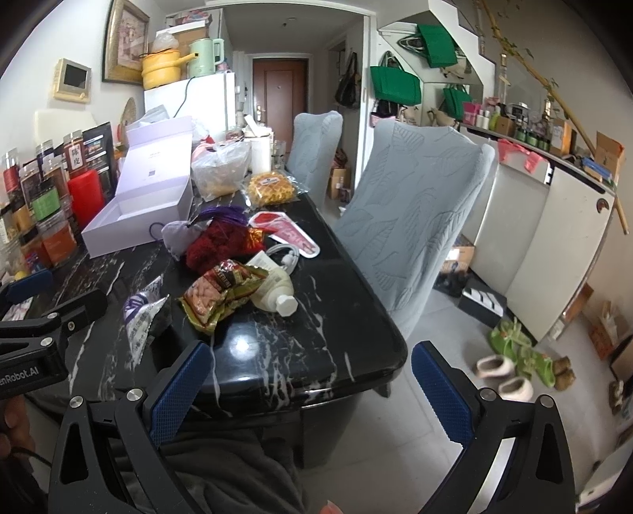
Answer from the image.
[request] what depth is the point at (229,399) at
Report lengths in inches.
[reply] 7.1 inches
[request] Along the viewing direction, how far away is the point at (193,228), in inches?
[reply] 11.5 inches
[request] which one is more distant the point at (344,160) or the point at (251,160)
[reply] the point at (344,160)
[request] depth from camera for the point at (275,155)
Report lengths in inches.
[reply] 24.5 inches
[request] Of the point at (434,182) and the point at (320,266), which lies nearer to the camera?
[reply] the point at (320,266)
